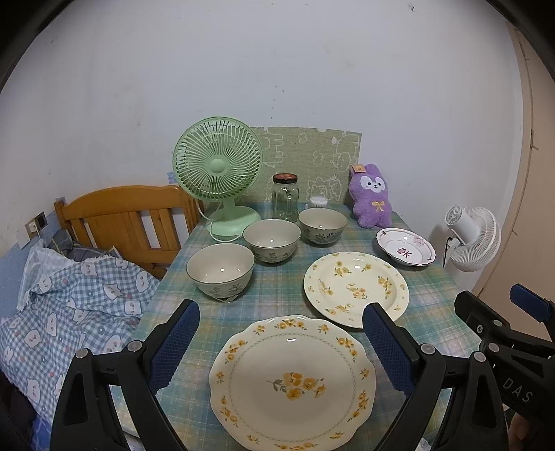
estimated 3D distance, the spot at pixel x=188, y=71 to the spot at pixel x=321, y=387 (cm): 87.0
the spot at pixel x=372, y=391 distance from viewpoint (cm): 20.2
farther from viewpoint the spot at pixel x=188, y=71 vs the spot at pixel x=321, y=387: spot at pixel x=188, y=71
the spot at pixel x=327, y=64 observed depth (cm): 48.6
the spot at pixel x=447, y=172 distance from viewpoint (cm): 65.7
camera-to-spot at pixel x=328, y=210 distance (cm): 57.3
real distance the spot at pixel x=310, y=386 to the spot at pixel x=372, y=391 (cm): 8.5
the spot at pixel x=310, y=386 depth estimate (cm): 24.1
